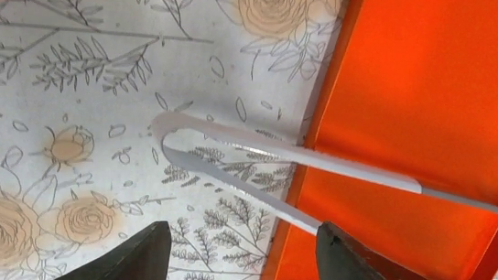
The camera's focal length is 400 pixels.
Query: Still short of the orange lid @ (448, 95) after the jaws advance 7 cm straight ahead?
1. No 2. Yes
Result: 2. Yes
Query: On which side, left or right, of the fingers is the orange lid @ (448, 95)?
1. right 2. left
Result: 1. right
